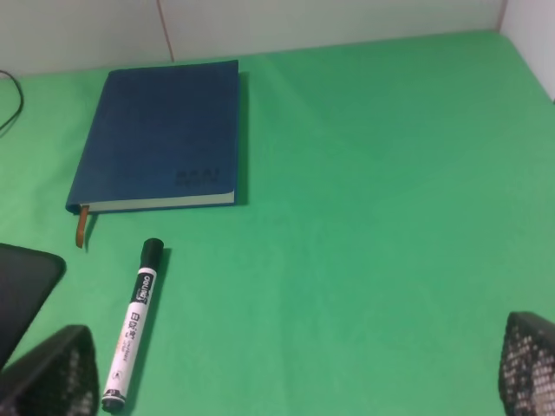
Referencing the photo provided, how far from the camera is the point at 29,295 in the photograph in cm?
43.9

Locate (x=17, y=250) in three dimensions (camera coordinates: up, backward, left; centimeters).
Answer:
(-3.5, -47.2, 23.1)

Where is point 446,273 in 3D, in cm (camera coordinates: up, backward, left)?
(-5.0, -42.6, -13.8)

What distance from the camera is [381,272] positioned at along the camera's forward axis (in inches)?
17.00

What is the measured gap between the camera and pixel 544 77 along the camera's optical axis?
586 mm

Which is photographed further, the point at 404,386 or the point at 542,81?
the point at 542,81

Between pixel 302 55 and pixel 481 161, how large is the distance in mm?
271

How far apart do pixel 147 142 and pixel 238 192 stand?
0.11 meters

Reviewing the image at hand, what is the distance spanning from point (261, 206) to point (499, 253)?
21.0cm

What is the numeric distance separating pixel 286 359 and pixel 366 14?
0.46 meters

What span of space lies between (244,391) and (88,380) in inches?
11.13

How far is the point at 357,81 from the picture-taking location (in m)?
0.62

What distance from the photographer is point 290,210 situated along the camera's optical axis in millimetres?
487

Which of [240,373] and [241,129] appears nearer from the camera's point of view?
[240,373]

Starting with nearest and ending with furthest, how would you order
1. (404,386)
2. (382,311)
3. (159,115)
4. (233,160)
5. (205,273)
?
(404,386) → (382,311) → (205,273) → (233,160) → (159,115)

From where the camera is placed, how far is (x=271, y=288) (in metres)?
0.43

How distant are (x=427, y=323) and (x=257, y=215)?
17.9cm

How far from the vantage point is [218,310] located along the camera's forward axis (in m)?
0.42

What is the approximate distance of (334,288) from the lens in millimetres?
425

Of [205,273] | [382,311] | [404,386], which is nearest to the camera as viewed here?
[404,386]

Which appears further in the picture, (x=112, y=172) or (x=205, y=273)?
(x=112, y=172)

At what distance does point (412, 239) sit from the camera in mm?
453

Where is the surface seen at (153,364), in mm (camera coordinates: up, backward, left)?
(-114, -391, 91)
